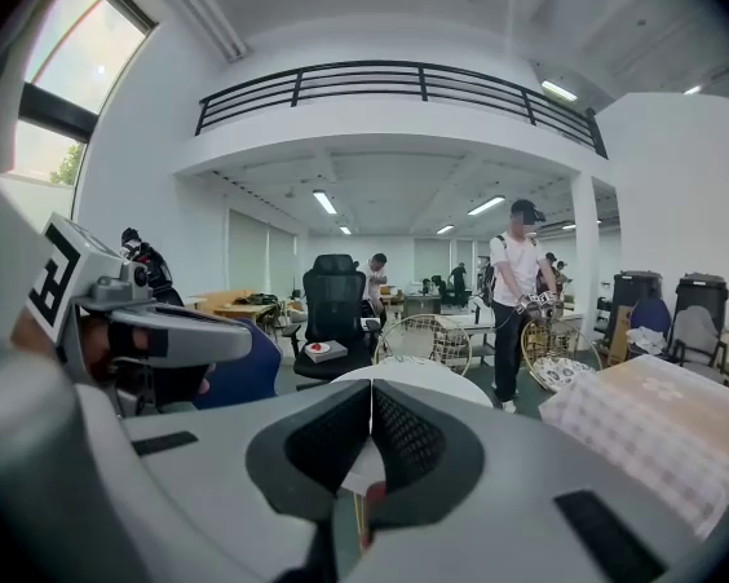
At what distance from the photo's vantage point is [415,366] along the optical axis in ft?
2.288

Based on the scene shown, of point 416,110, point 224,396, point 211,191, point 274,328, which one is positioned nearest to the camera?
point 224,396

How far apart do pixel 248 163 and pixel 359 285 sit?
2534 millimetres

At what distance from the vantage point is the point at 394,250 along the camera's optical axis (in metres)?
5.173

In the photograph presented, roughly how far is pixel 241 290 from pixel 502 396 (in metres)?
4.254

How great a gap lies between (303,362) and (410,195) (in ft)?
12.447

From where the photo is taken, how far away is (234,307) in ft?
9.585

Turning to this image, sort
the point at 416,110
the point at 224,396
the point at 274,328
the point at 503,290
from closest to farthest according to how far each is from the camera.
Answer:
1. the point at 224,396
2. the point at 503,290
3. the point at 416,110
4. the point at 274,328

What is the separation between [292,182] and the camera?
3115 mm

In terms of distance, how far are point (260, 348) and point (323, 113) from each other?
214.6 centimetres

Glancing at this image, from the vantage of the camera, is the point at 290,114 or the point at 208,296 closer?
the point at 290,114

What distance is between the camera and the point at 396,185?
3.278 meters

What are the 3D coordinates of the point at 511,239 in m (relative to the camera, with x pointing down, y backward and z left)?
(-0.379, -1.190, -1.071)

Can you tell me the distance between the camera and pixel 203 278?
260.9 cm

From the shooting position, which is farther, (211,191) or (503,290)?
(211,191)

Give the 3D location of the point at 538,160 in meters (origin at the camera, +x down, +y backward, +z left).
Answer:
(-1.506, -1.498, -1.975)

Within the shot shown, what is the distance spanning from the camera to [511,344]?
4.124ft

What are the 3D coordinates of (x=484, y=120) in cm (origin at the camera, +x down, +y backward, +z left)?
(-177.1, -141.2, -121.0)

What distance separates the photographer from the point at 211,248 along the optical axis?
107.24 inches

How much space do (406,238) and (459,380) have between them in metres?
4.928

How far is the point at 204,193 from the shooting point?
7.774 feet

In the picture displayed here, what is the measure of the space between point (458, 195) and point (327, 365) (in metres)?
3.950
